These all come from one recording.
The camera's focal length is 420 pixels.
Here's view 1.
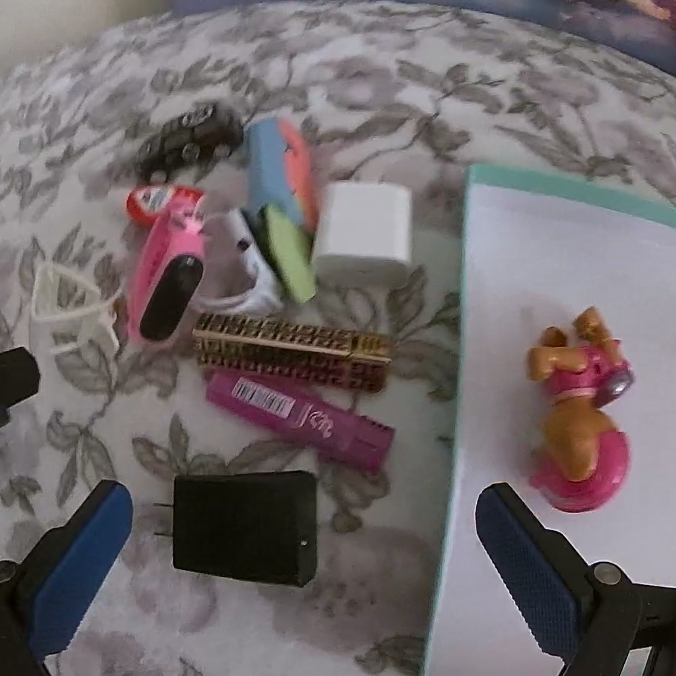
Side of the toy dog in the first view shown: right.
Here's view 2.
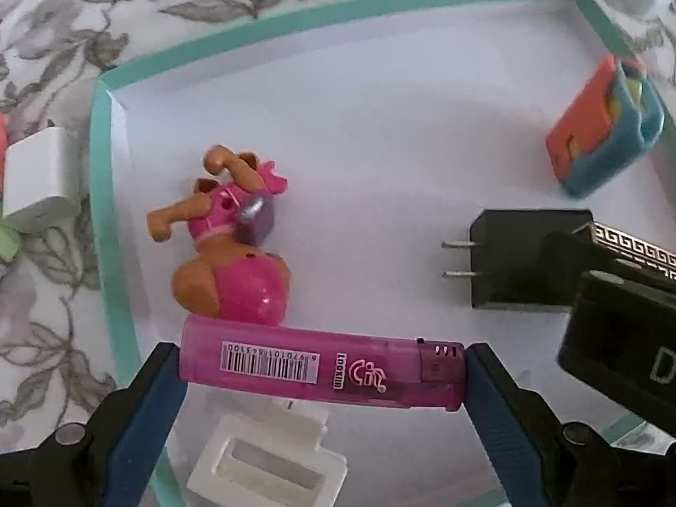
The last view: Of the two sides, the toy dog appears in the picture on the left.
